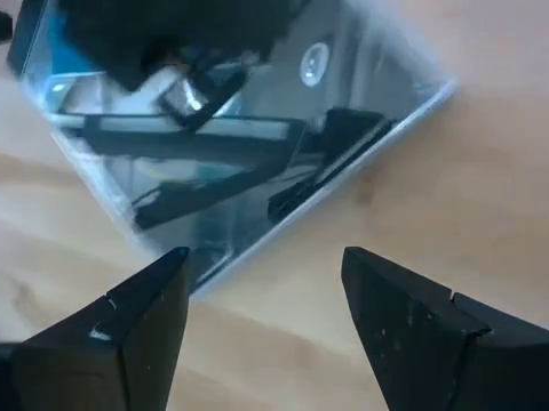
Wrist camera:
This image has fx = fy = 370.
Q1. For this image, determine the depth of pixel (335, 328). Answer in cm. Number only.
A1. 13.4

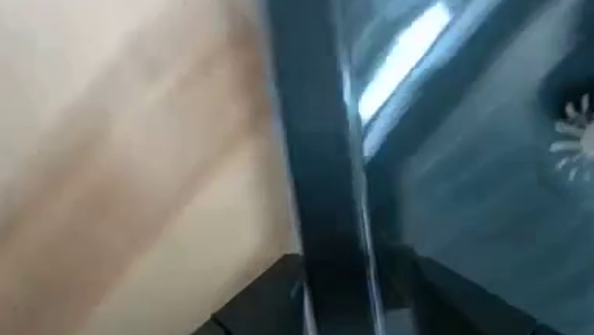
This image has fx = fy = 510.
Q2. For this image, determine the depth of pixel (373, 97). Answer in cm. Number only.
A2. 11.2

